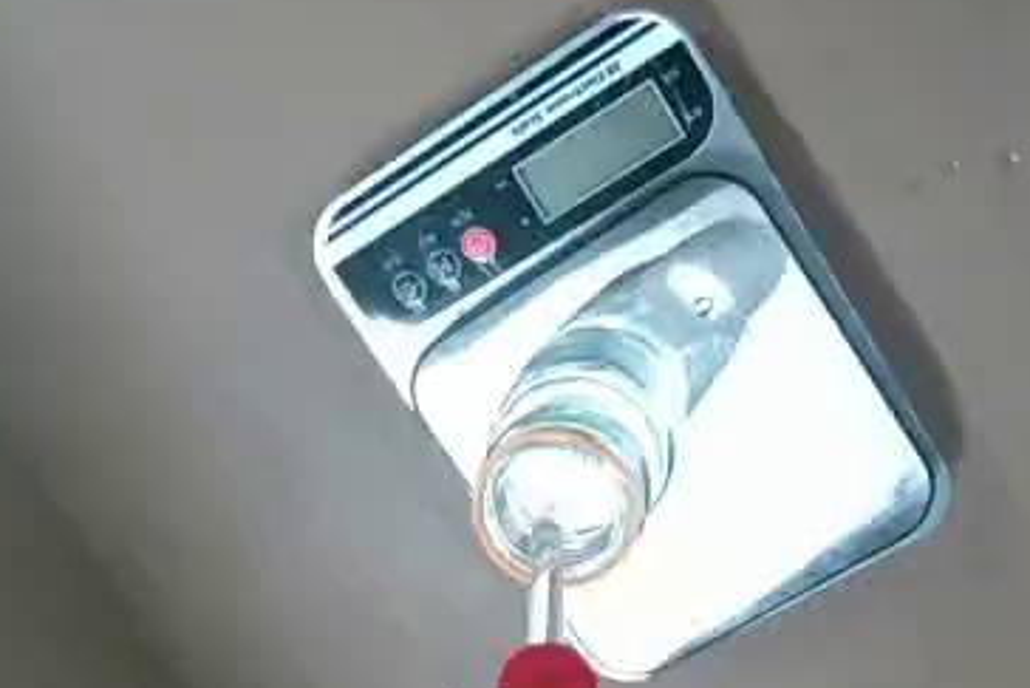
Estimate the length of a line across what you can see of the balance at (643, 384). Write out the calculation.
True span ≈ 20.4 cm
Edges: (475, 102), (779, 610)
Span in pixels = √((779 − 475)² + (610 − 102)²) = 592 px
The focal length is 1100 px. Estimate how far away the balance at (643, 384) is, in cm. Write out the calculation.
Distance = focal length × true span ÷ span in pixels = 1100 × 20.4 ÷ 592 = 37.9 cm
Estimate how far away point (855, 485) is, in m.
0.366
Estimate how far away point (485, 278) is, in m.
0.376
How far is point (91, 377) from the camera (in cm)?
41.6
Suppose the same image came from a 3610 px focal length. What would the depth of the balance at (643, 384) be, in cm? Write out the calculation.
Distance = focal length × true span ÷ span in pixels = 3610 × 20.4 ÷ 592 = 124.4 cm
